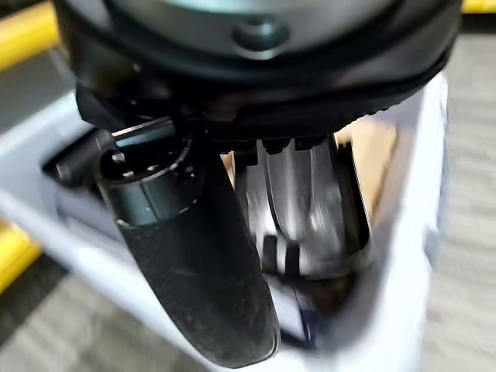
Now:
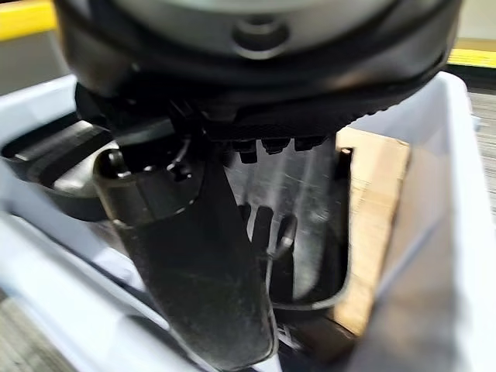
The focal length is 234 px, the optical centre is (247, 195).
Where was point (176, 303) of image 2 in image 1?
on the gripper
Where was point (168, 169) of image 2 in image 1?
on the gripper
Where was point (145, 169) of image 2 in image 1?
on the gripper
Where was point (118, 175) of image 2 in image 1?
on the gripper
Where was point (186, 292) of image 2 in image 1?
on the gripper
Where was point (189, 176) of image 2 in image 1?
on the gripper
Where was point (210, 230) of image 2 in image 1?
on the gripper
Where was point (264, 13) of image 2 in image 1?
on the gripper
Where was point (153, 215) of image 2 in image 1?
on the gripper
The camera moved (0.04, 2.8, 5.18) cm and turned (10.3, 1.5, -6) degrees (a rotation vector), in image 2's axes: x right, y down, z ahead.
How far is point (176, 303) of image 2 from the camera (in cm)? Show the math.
Match in image 1: it moves with the camera, so can't triangulate
Estimated depth ≈ 7.1 cm
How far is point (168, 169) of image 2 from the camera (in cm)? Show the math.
Match in image 1: it moves with the camera, so can't triangulate
Estimated depth ≈ 5.5 cm
